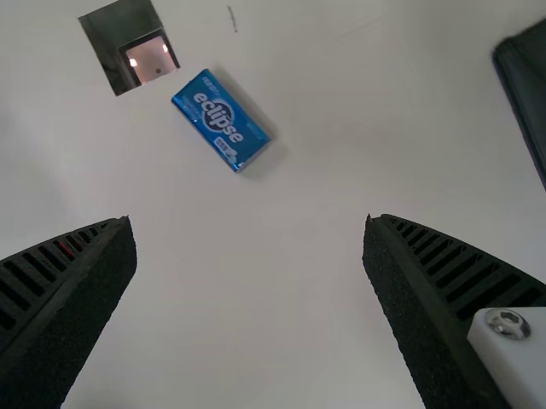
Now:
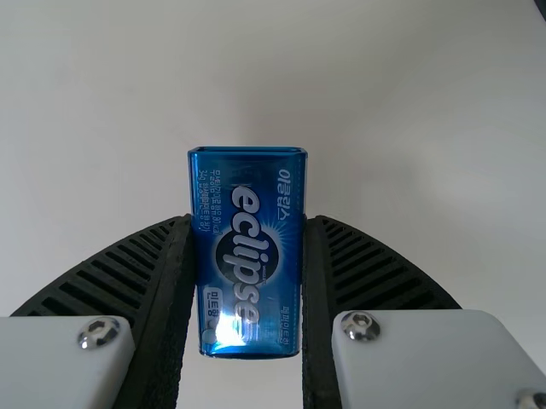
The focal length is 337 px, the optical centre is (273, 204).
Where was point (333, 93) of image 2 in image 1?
[411, 154]
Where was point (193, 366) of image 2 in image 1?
[274, 314]
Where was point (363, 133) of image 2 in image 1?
[422, 180]
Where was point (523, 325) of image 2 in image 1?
hidden
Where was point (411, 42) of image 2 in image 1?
[457, 138]
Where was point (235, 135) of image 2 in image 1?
[350, 163]
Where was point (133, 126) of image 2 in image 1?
[291, 142]
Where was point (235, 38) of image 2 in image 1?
[365, 111]
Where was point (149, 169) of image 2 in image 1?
[292, 170]
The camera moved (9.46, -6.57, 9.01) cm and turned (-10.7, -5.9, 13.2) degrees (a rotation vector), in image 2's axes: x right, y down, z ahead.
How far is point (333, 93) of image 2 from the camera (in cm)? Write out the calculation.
Same point in image 1: (411, 154)
Lens distortion: small
Corrected for the turn = (411, 154) rotated by (10.7, 5.9, -13.2) degrees = (438, 45)
Shift in x = 438 - 333 = 105 px
Pixels from centre = 438 - 273 = 165 px
Depth = (focal length * move right - pixels from centre * move ahead) / shift = (337 * 9.46 - 165 * 9.01) / 105 = (3188.02 - 1486.65) / 105 = 1701.37 / 105 = 16.2 cm
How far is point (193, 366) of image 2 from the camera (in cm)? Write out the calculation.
Same point in image 1: (274, 314)
Lens distortion: small
Corrected for the turn = (274, 314) rotated by (10.7, 5.9, -13.2) degrees = (325, 242)
Shift in x = 325 - 193 = 132 px
Pixels from centre = 325 - 273 = 52 px
Depth = (focal length * move right - pixels from centre * move ahead) / shift = (337 * 9.46 - 52 * 9.01) / 132 = (3188.02 - 468.52) / 132 = 2719.5 / 132 = 20.6 cm
